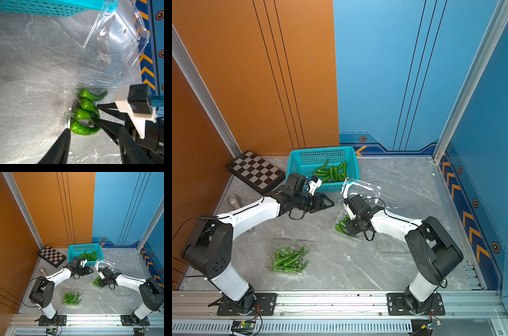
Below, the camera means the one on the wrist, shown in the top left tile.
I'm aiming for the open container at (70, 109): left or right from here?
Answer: left
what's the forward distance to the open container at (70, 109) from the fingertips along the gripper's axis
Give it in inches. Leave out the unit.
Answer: 3.7
